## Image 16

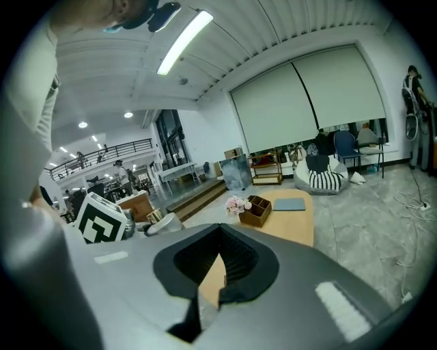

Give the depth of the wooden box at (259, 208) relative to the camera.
~2.2 feet
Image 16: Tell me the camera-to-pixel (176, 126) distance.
~16.1 feet
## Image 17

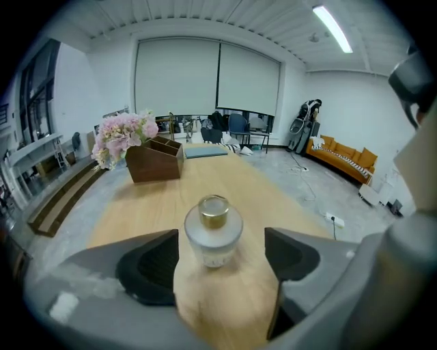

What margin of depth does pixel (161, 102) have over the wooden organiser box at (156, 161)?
~4.7 feet
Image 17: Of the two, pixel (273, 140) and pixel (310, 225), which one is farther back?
pixel (273, 140)
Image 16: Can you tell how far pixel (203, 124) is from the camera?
~10.7 feet
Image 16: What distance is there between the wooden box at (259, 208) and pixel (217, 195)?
~6.2 feet
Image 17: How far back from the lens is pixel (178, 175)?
~1.0 feet
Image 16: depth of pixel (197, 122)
~11.1 feet
